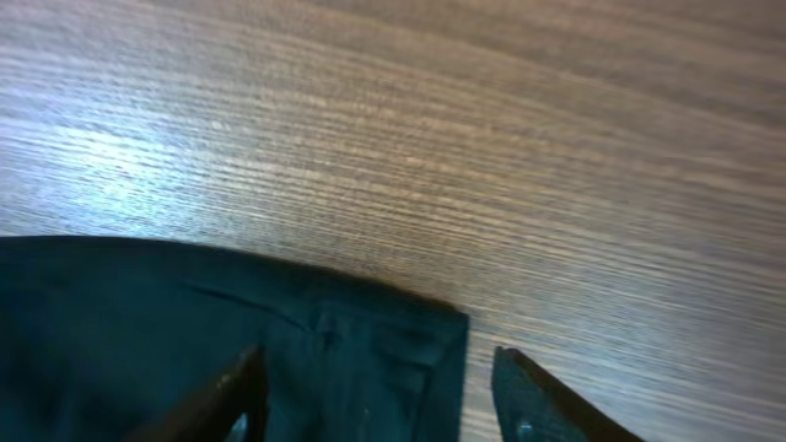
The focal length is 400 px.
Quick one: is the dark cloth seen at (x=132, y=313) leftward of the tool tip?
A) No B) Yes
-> B) Yes
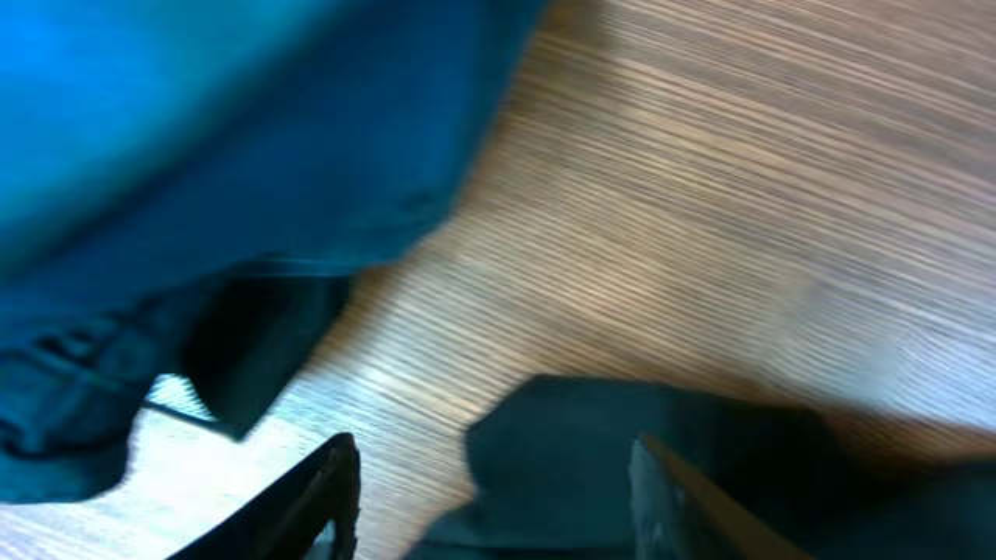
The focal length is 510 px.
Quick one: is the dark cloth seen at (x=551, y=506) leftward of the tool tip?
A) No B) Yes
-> A) No
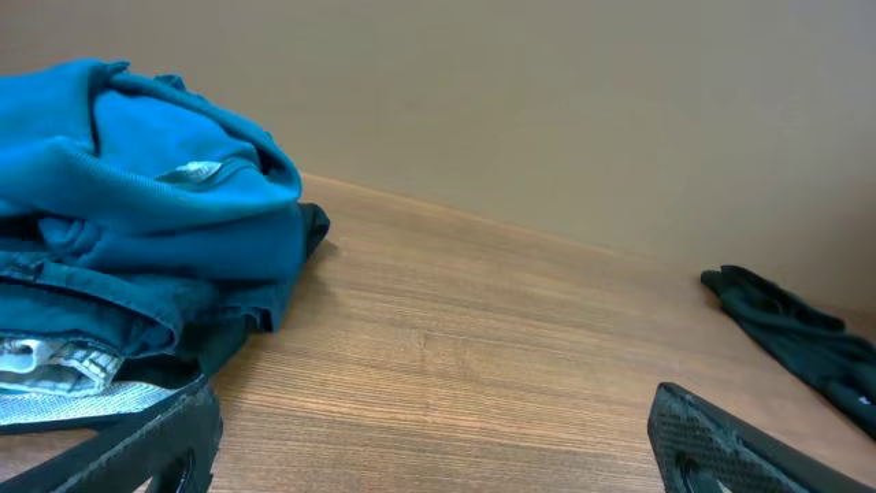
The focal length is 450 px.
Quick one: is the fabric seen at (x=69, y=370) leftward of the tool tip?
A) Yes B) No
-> A) Yes
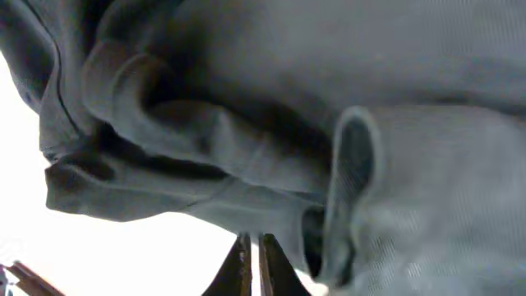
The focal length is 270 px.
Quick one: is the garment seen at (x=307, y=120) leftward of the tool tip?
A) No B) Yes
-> A) No
